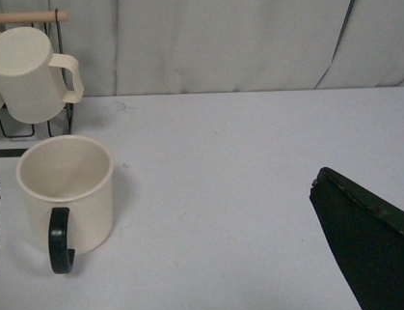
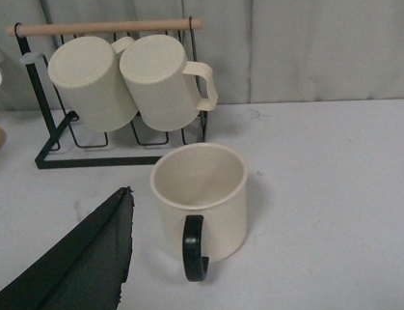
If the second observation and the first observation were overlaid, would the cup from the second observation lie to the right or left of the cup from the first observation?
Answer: Right
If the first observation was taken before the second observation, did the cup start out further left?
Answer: Yes
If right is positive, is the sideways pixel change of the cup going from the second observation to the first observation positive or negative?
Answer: Negative
